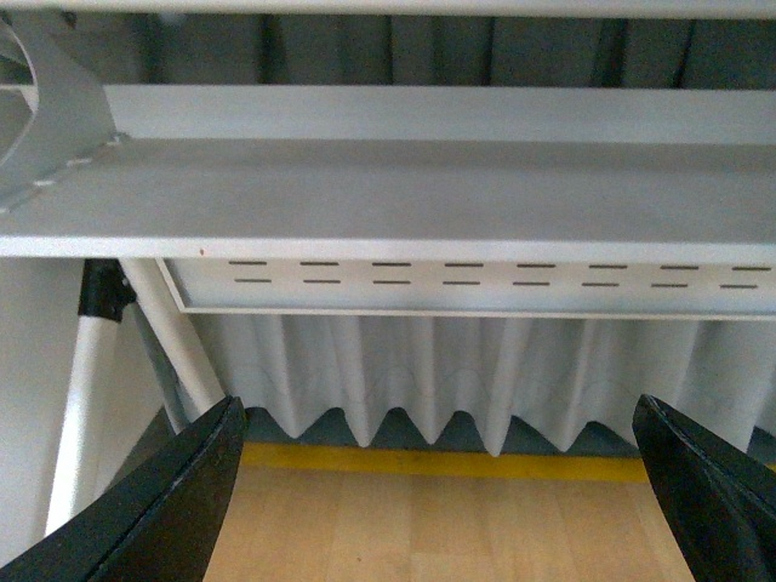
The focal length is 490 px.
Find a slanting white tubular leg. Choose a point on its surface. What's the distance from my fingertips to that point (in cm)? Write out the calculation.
Where the fingertips would meet: pixel (430, 400), depth: about 10.2 cm
Slanting white tubular leg: pixel (176, 334), depth: about 60.8 cm
Forward = object depth - fingertip depth = 60.8 - 10.2 = 50.6 cm
Right of the fingertips: about -27.5 cm
Down from the fingertips: about 2.4 cm
Total distance = sqrt(forward^2 + right^2 + down^2) = sqrt(50.6^2 + (-27.5)^2 + 2.4^2) = 57.6 cm
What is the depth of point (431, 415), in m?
0.768
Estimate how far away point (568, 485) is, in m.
0.769
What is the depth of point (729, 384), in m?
0.692
